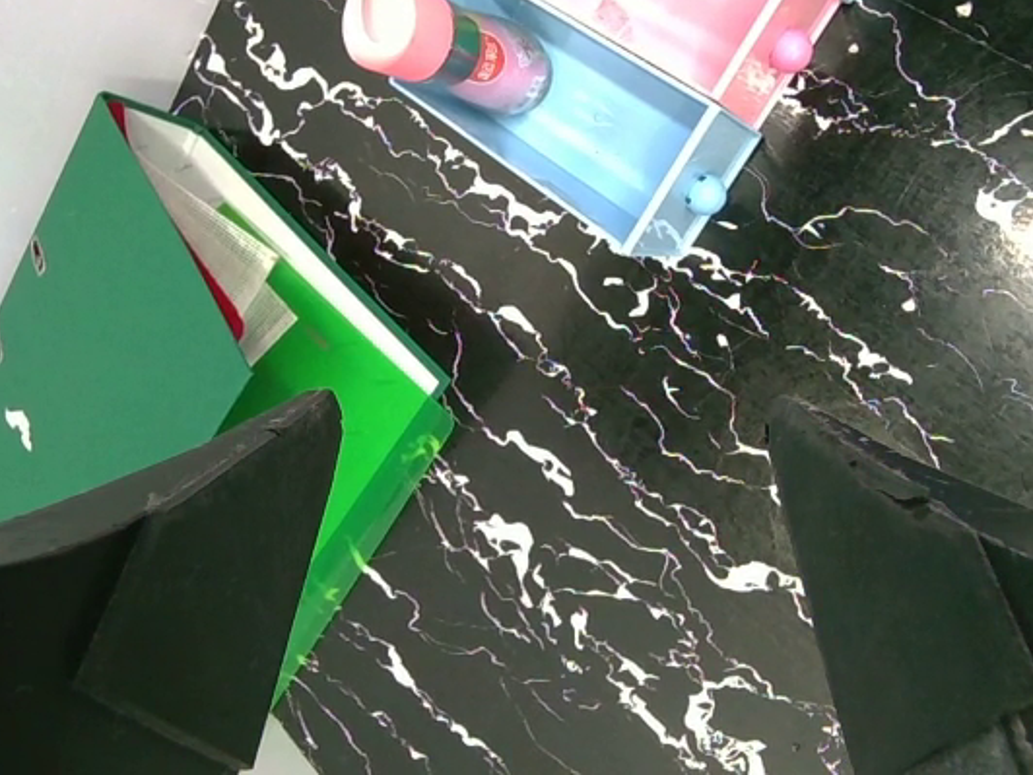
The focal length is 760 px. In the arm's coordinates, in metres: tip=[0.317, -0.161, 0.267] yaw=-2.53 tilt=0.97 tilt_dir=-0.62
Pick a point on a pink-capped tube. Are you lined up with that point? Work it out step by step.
Pink-capped tube: pixel (447, 37)
Where the gripper would land if lowered vertically: (778, 367)
Gap right in the picture: about -0.130 m
Gap up in the picture: about 0.150 m
Picture right, in the arm's axes = (cos(yaw), sin(yaw)) = (cos(-2.53), sin(-2.53)) = (-0.819, -0.574)
Picture up, in the arm's axes = (-sin(yaw), cos(yaw)) = (0.574, -0.819)
Move = gap right * picture right + gap up * picture up = -0.130 * (-0.819, -0.574) + 0.150 * (0.574, -0.819) = (0.193, -0.048) m
New position = tip + move = (0.317, -0.161) + (0.193, -0.048) = (0.510, -0.209) m
Distance to move = sqrt(0.193^2 + (-0.048)^2) = 0.199 m
Lined up (within 0.02 m)? 0.199 >= 0.02, so no
